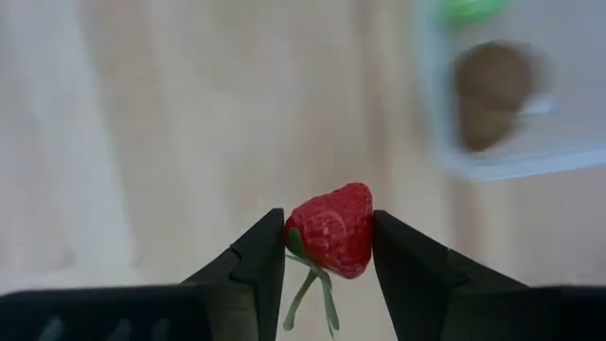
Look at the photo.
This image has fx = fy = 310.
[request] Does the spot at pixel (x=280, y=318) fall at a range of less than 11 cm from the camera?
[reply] Nope
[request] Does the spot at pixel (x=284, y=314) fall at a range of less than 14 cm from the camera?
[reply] Nope
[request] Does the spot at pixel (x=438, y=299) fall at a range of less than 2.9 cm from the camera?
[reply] Nope
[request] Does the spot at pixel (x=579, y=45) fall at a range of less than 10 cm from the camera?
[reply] Nope
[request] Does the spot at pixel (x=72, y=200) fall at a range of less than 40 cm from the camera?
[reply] Yep
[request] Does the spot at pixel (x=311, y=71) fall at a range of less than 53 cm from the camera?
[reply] Yep
